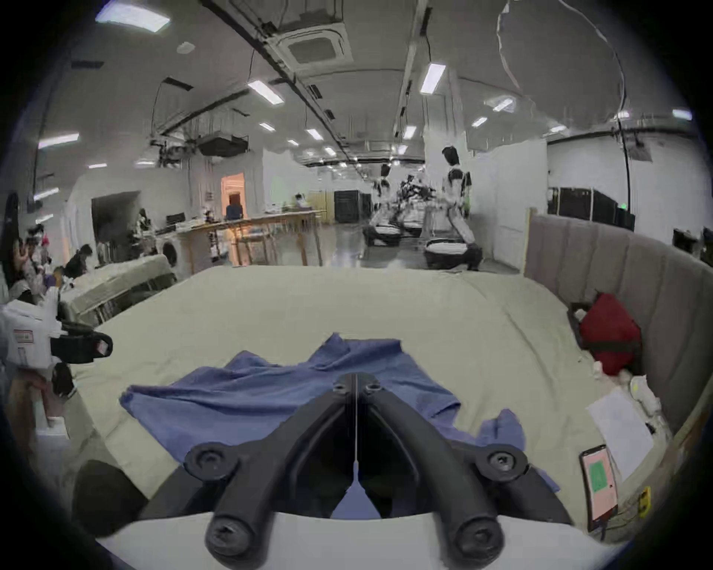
1. If I'm looking through this camera, how far away is the surface at (387, 222)? (Unit: cm) Round it. Answer in a sentence.
The range from the camera to the surface at (387, 222) is 411 cm.
2. Hey, which is nearer the camera, the surface at (242, 376) or the surface at (265, 282)? Answer in a sentence.
Between the surface at (265, 282) and the surface at (242, 376), the nearer to the camera turns out to be the surface at (242, 376).
3. Tell me the distance from the camera to the surface at (458, 398). (Unit: cm) Round it. Answer in a sentence.
The surface at (458, 398) appears at a camera distance of 32 cm.
4. What depth would a depth sensor at the camera report for the surface at (516, 304)? (Unit: cm) Round it. Answer in a sentence.
From the viewpoint of this photo, the surface at (516, 304) is 62 cm away.
